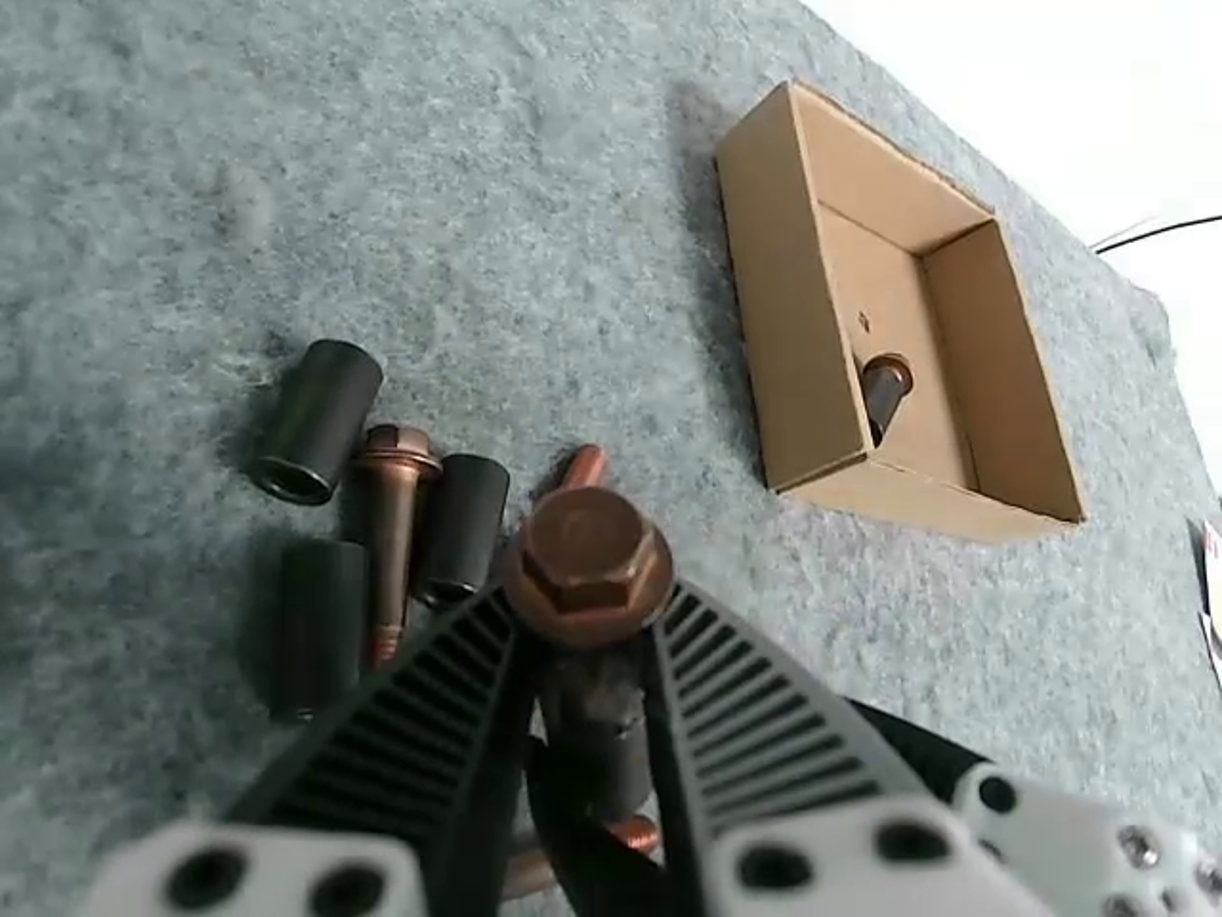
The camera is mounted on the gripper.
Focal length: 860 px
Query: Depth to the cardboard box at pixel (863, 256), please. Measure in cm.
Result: 38.1 centimetres.
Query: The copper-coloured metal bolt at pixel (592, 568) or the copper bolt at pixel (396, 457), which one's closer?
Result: The copper-coloured metal bolt.
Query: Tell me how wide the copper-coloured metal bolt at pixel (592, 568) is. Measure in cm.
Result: 2.0 centimetres.
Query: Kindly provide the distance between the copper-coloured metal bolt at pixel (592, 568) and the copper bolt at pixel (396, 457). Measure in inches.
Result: 3.8 inches.
